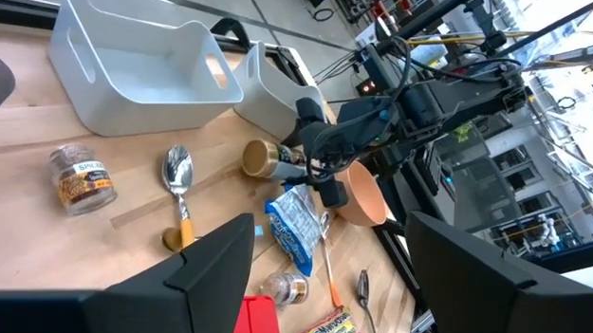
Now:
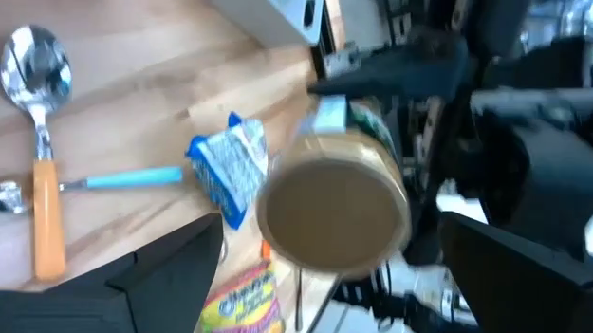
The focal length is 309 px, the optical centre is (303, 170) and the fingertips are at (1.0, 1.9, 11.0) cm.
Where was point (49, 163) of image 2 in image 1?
[188, 222]
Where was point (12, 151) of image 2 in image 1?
[168, 217]
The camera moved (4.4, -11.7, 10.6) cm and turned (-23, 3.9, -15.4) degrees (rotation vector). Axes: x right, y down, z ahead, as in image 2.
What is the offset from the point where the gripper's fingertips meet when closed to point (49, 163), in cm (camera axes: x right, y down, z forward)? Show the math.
Same point in image 1: (188, 222)
Lens distortion: small
Corrected for the turn = (188, 222) rotated by (23, -3.9, 15.4) degrees = (166, 59)
Shift in x = 166 - 49 = 117 px
Pixels from centre = 166 - 303 = -137 px
Depth = (focal length * move right - pixels from centre * move ahead) / shift = (309 * 4.4 - (-137) * 10.6) / 117 = (1359.6 - (-1452.2)) / 117 = 2811.8 / 117 = 24.0 cm
Right of the camera: about -20.0 cm
Down from the camera: about -0.6 cm
From the fingertips = (right, down, depth) - fingertips = (-20.0, -0.6, 24.0) - (1.0, 1.9, 11.0) = (-21.0, -2.5, 13.0) cm
Between the fingers? no
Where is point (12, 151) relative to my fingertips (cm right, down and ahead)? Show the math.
Same point in image 1: (168, 217)
Lens distortion: small
Corrected for the turn = (168, 217) rotated by (23, -3.9, 15.4) degrees = (144, 47)
Shift in x = 144 - 12 = 132 px
Pixels from centre = 144 - 303 = -159 px
Depth = (focal length * move right - pixels from centre * move ahead) / shift = (309 * 4.4 - (-159) * 10.6) / 132 = (1359.6 - (-1685.4)) / 132 = 3045 / 132 = 23.1 cm
Right of the camera: about -22.1 cm
Down from the camera: about -1.5 cm
From the fingertips = (right, down, depth) - fingertips = (-22.1, -1.5, 23.1) - (1.0, 1.9, 11.0) = (-23.1, -3.4, 12.1) cm
Between the fingers? no
